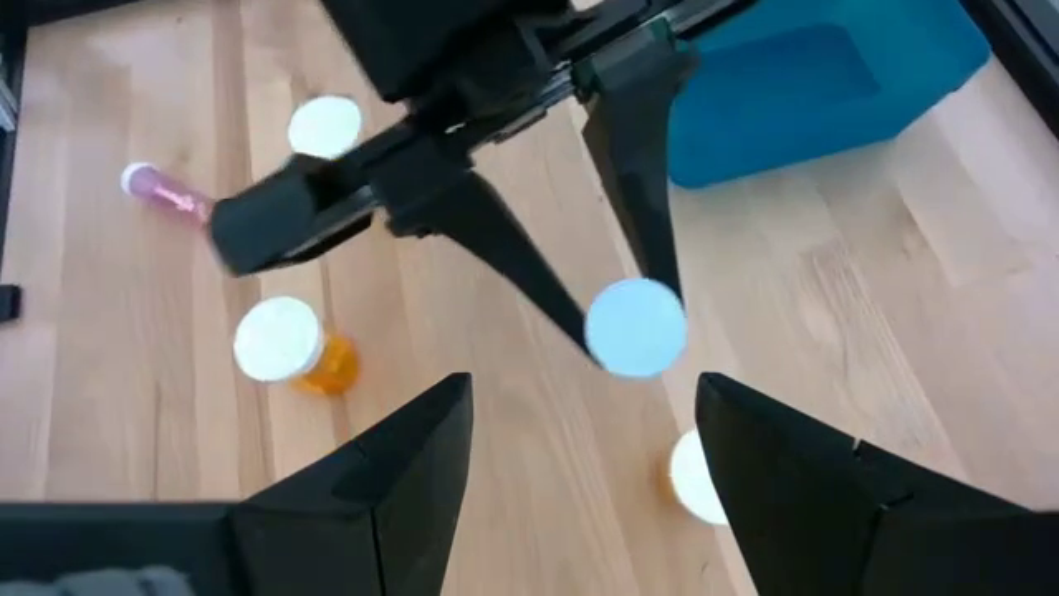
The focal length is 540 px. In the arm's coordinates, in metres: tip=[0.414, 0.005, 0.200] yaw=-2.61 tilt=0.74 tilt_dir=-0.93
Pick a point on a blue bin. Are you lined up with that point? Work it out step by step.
Blue bin: at (821, 73)
Spot straight below the gripper: (590, 469)
Error right in the picture ~ 0.176 m
Error up in the picture ~ 0.269 m
Picture right, in the arm's axes = (cos(yaw), sin(yaw)) = (cos(-2.61), sin(-2.61)) = (-0.862, -0.507)
Picture up, in the arm's axes = (-sin(yaw), cos(yaw)) = (0.507, -0.862)
Move = error right * picture right + error up * picture up = 0.176 * (-0.862, -0.507) + 0.269 * (0.507, -0.862) = (-0.015, -0.321) m
New position = tip + move = (0.414, 0.005) + (-0.015, -0.321) = (0.399, -0.316) m
Length of the move = sqrt((-0.015)**2 + (-0.321)**2) = 0.321 m
Lined up (within 0.02 m)? 0.321 >= 0.02, so no
